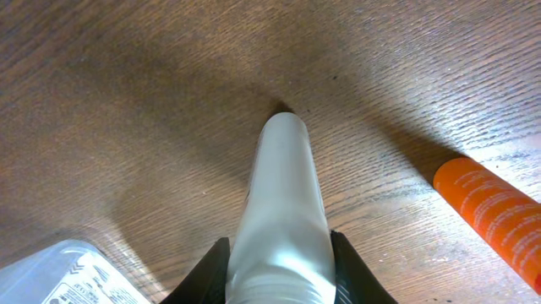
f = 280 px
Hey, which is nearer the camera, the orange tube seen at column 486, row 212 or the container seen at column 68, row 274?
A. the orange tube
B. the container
A. the orange tube

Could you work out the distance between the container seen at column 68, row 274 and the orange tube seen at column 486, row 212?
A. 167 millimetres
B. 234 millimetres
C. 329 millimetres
B. 234 millimetres

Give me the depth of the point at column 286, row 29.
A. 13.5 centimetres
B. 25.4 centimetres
A. 13.5 centimetres

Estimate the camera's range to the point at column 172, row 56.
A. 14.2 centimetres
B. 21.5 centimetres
A. 14.2 centimetres

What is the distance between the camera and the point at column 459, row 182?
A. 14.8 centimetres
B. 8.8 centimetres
A. 14.8 centimetres

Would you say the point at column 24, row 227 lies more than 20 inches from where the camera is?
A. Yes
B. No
B. No

